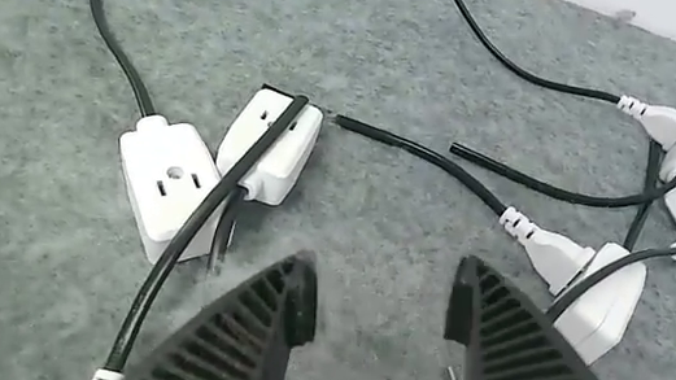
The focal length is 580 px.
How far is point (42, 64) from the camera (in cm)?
24.6
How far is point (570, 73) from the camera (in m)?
0.367
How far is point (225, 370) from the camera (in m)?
0.092
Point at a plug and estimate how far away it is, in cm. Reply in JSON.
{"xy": [170, 171], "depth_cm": 21.0}
